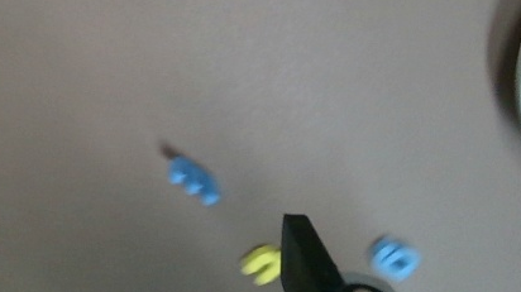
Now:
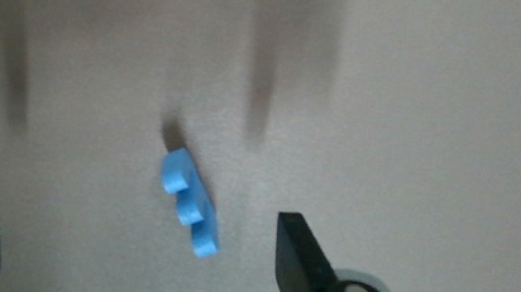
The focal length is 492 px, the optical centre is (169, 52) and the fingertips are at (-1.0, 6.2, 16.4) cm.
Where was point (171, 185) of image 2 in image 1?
[176, 178]
